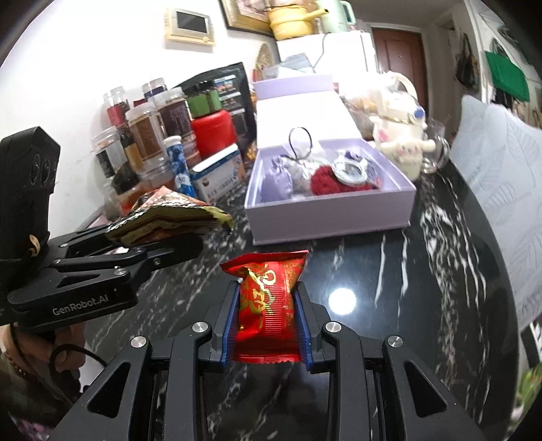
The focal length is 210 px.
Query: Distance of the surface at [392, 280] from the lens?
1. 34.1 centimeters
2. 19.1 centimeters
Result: 2
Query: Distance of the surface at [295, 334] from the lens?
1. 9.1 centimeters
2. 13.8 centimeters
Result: 1
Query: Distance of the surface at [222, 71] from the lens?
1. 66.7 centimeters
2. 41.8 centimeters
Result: 2
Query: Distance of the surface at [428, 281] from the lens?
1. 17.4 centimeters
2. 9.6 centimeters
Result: 1
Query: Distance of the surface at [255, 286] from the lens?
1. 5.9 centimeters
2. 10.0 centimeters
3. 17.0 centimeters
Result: 2
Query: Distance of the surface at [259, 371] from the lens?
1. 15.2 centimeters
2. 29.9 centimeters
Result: 1
